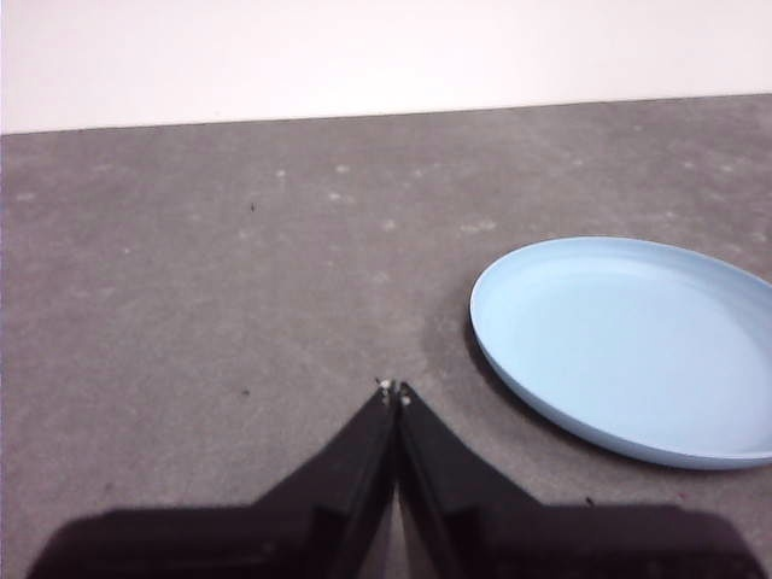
the plate at 627,345 fingertip range: 251mm
